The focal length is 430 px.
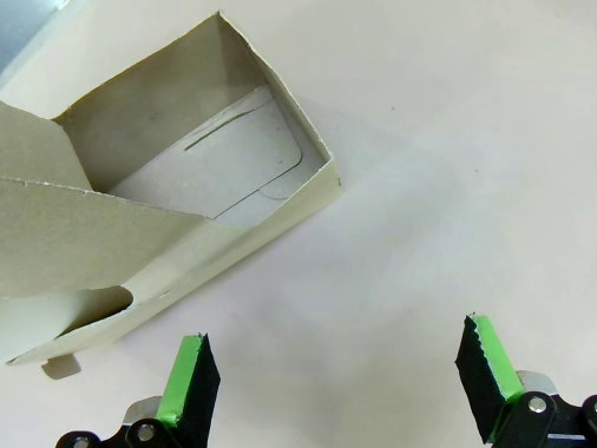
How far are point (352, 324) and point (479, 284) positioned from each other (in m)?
0.075

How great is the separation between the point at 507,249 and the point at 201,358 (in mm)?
180

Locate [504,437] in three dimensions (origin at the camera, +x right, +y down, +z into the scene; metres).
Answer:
(0.043, 0.045, 0.075)

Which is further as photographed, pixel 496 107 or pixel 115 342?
pixel 115 342

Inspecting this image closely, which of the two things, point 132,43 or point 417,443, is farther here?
point 132,43

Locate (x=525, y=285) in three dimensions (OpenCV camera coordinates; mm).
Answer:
(129, 35, 218)

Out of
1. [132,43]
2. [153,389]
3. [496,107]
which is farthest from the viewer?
[132,43]

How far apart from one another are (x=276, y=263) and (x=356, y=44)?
14.1 cm

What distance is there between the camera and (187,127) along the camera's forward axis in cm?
24.9

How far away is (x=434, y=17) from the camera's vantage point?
0.238 m

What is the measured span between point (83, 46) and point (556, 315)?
373mm

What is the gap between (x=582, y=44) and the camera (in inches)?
8.65

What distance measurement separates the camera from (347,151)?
241 millimetres

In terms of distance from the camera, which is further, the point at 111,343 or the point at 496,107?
the point at 111,343

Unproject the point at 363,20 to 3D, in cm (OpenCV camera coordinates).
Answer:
(4.0, -12.7, 24.5)

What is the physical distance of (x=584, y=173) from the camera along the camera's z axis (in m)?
0.215

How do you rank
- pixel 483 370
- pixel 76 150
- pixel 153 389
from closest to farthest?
pixel 483 370
pixel 76 150
pixel 153 389

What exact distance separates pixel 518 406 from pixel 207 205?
0.676ft

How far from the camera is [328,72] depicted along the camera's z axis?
0.246m

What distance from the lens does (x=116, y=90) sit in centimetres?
18.0

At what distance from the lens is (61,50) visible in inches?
11.21

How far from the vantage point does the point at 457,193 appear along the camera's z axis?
0.749 feet

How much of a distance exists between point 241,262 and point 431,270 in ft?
0.355
